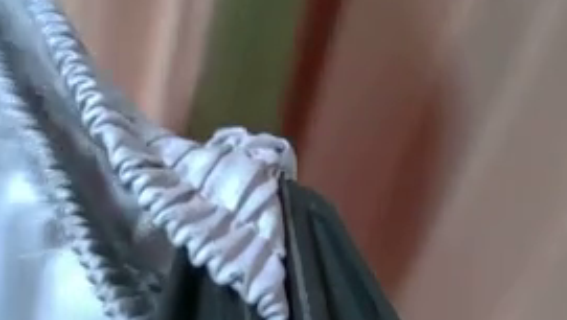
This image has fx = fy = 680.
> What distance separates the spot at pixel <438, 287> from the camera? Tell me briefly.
The range from the camera to the spot at pixel <438, 287> is 0.854m.
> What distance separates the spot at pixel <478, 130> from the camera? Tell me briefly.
The range from the camera to the spot at pixel <478, 130> is 0.740m.
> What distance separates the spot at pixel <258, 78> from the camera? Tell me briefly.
The range from the camera to the spot at pixel <258, 78> is 0.826m.
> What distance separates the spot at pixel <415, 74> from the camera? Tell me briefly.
The range from the camera to the spot at pixel <415, 74> is 0.739m.
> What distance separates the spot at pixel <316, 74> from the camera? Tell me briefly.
The range from the camera to the spot at pixel <316, 74> is 0.793m.
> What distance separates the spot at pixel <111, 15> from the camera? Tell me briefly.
The range from the camera to the spot at pixel <111, 15> is 0.869m.
